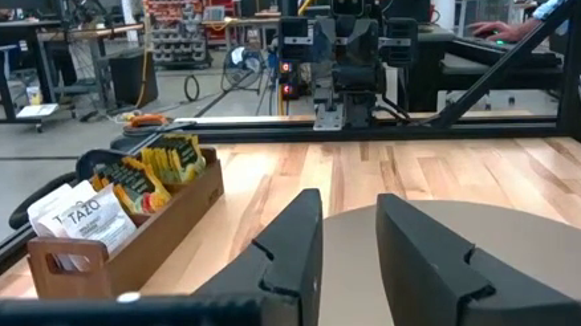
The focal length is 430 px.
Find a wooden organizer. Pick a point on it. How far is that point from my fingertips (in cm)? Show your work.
Where the fingertips would meet: at (354, 209), depth ≈ 11.0 cm
Wooden organizer: at (117, 274), depth ≈ 37.6 cm
Forward = object depth − fingertip depth = 37.6 − 11.0 = 26.6 cm
Right of the fingertips ≈ -18.3 cm
Down from the fingertips ≈ 10.5 cm
Distance = √(forward² + right² + down²) = √(26.6² + (-18.3)² + 10.5²) = 34.0 cm
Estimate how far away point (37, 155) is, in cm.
281.1
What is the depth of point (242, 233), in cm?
49.3
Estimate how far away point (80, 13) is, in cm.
392.8
